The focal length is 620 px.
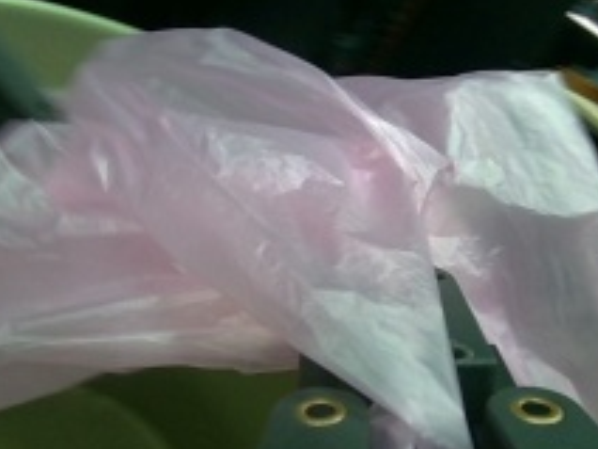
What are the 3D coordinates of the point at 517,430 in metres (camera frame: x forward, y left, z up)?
(0.063, -0.023, -0.022)

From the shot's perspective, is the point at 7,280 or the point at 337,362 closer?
the point at 337,362

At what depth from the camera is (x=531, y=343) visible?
0.444ft

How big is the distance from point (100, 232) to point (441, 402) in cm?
7.4

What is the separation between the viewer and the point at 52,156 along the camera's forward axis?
0.129 m

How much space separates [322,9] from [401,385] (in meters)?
1.515

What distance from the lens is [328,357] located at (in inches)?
3.16

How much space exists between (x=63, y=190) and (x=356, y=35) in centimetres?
198.0

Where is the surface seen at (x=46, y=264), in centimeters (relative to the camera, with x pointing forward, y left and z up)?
(11.7, 4.7, -0.8)

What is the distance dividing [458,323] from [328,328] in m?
0.019

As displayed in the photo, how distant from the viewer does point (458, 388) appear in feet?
0.246

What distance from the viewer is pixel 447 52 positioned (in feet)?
5.914

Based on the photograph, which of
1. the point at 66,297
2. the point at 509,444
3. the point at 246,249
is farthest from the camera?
the point at 66,297

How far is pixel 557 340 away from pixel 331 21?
4.794 feet

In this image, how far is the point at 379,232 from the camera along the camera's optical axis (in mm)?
97

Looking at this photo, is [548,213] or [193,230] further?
[548,213]

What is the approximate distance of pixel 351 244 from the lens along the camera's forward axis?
95 millimetres

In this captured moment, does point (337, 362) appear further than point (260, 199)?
No

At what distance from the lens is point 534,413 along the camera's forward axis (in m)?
0.067

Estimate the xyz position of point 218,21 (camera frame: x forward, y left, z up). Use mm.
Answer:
(1557, 195, 498)

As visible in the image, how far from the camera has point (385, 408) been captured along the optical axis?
73 millimetres

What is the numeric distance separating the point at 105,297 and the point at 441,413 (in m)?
0.071

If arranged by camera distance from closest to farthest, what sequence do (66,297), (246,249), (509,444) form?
(509,444) < (246,249) < (66,297)
